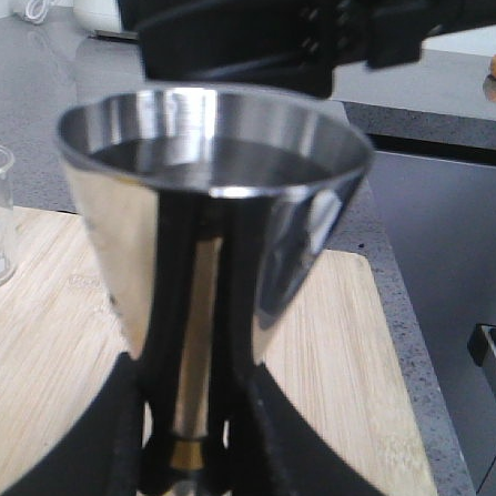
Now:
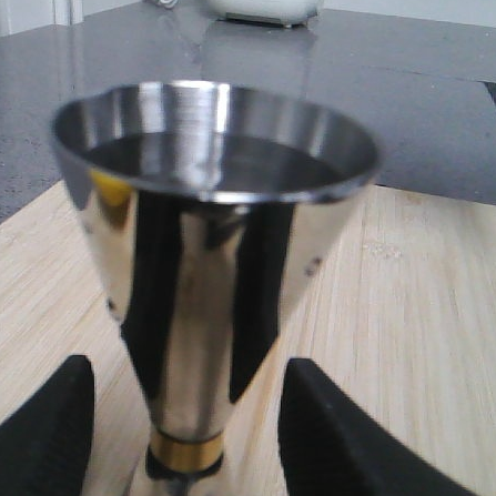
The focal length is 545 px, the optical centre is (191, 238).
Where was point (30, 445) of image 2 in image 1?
on the gripper
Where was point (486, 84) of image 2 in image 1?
[344, 104]
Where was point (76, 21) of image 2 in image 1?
out of view
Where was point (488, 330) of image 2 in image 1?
hidden
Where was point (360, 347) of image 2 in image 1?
hidden
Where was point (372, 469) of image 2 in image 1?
on the gripper
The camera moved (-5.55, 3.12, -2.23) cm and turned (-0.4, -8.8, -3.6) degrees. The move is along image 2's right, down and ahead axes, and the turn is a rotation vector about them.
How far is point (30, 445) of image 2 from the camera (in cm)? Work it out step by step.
Same point in image 1: it moves with the camera, so can't triangulate
Depth by eye ~ 7.8 cm
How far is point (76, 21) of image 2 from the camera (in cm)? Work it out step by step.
Same point in image 1: out of view, so can't triangulate
Depth by eye ~ 87.5 cm
